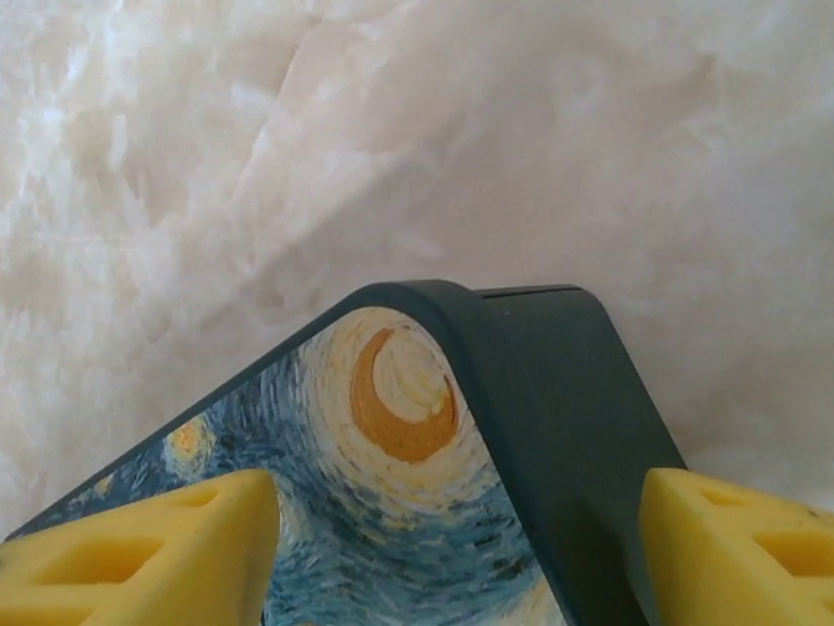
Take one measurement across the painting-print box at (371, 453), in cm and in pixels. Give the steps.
Actual size ~ 12.0 cm
Endpoints: (126, 453), (677, 453)
Apparent size = 677 - 126 = 551 px
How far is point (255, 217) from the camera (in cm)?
21.4
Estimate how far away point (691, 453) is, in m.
0.136
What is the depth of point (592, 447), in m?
0.095
